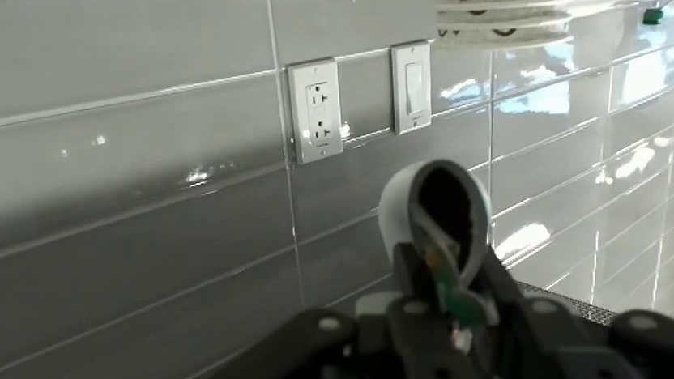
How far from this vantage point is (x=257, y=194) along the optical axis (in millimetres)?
670

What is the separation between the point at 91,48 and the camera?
20.47 inches

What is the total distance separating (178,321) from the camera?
2.090ft

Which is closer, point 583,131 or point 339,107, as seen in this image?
point 339,107

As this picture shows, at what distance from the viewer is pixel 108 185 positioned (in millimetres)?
554

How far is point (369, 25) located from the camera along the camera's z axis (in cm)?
72.8

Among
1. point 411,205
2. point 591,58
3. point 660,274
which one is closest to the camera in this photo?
point 411,205

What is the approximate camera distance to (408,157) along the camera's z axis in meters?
0.829

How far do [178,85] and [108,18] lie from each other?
0.087 m

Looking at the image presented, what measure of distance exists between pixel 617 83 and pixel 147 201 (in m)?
1.001

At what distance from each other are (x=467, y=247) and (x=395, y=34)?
64.9cm

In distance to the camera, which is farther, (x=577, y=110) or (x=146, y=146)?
(x=577, y=110)

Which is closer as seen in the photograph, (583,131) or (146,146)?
(146,146)

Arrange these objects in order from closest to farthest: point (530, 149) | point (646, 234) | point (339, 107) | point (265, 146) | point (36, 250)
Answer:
point (36, 250)
point (265, 146)
point (339, 107)
point (530, 149)
point (646, 234)

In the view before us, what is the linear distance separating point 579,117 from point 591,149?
0.335 feet

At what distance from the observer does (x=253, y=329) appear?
2.335ft

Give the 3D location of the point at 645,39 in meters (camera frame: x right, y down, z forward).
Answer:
(0.634, -0.308, 1.246)

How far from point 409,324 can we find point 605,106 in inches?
47.55

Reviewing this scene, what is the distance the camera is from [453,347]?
4.08 inches

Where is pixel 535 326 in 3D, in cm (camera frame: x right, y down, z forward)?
(3.9, 2.7, 11.7)

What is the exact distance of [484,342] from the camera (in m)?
0.136

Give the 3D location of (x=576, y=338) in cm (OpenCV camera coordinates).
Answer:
(4.6, 2.9, 11.3)

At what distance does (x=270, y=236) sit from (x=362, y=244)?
15.8 cm
